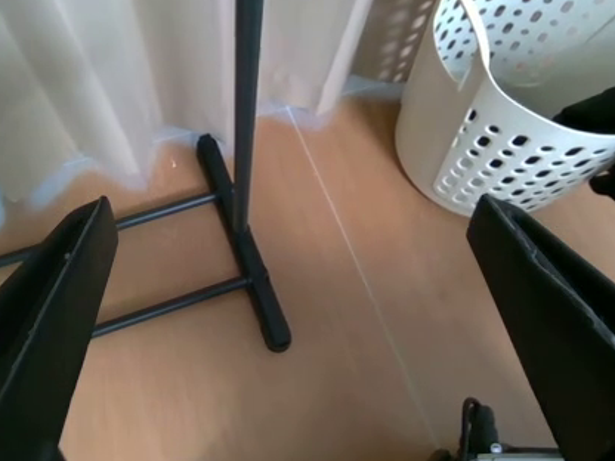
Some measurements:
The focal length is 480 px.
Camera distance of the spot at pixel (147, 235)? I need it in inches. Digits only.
32.4
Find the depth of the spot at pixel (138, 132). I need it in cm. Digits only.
77.6
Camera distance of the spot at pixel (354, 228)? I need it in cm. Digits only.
89.0
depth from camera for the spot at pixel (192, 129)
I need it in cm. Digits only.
87.3
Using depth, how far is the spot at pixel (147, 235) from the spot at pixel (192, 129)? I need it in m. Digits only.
0.214
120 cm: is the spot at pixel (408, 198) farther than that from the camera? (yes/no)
no
